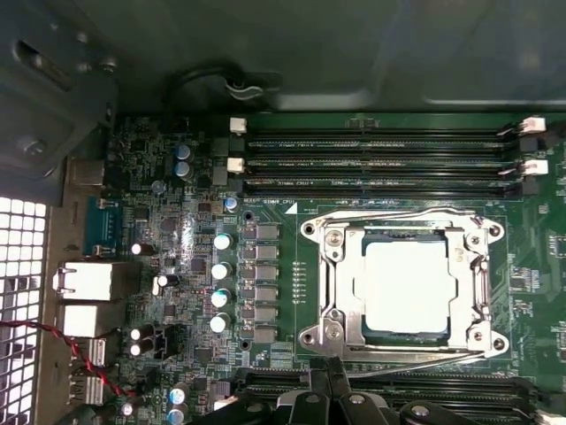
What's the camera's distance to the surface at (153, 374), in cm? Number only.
17.5
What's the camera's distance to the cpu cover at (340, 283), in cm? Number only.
17.2
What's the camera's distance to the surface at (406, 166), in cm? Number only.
18.2
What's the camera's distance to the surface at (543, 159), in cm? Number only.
16.3
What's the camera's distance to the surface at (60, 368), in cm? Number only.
15.8
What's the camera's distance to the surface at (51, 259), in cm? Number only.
15.4
